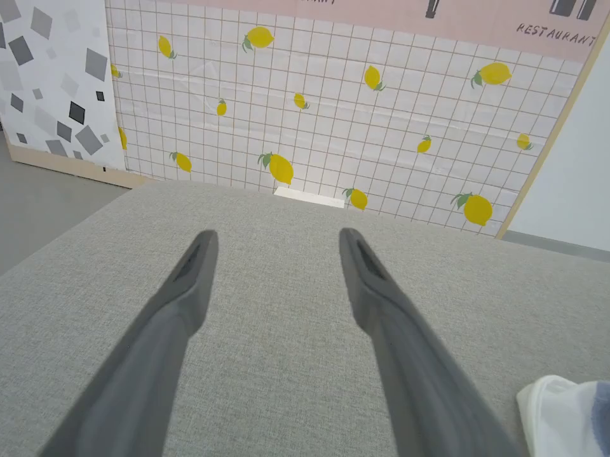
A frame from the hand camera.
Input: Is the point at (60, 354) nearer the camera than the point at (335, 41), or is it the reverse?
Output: the point at (60, 354)
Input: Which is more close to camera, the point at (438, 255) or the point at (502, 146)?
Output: the point at (438, 255)
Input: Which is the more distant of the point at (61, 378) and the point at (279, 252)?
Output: the point at (279, 252)
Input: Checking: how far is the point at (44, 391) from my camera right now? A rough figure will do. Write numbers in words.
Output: one hundred eighty-two millimetres
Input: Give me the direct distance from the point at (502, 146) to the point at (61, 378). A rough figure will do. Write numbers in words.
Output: one thousand twelve millimetres
